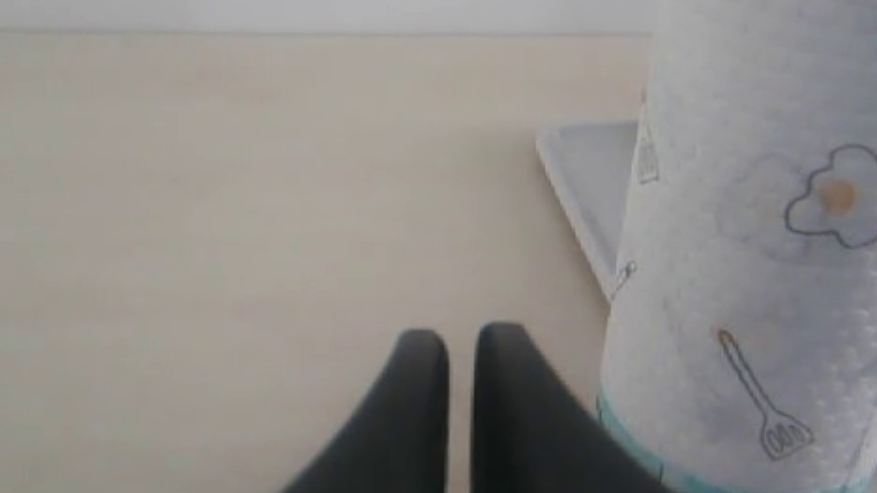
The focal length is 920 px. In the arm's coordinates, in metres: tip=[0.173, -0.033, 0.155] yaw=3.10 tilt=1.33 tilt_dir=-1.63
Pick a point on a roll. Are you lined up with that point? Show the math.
Roll: at (821, 175)
Going straight down, the gripper lands: below the picture
Gap right in the picture ≈ 0.074 m
Gap up in the picture ≈ 0.080 m
Picture right, in the arm's axes = (cos(yaw), sin(yaw)) = (cos(3.10), sin(3.10)) = (-0.999, 0.042)
Picture up, in the arm's axes = (-sin(yaw), cos(yaw)) = (-0.042, -0.999)
Move = gap right × picture right + gap up × picture up = 0.074 × (-0.999, 0.042) + 0.080 × (-0.042, -0.999) = (-0.077, -0.077) m
New position = tip + move = (0.173, -0.033) + (-0.077, -0.077) = (0.096, -0.110) m
Length of the move = √((-0.077)² + (-0.077)²) = 0.109 m
Lined up (within 0.02 m)? 0.109 ≥ 0.02, so no
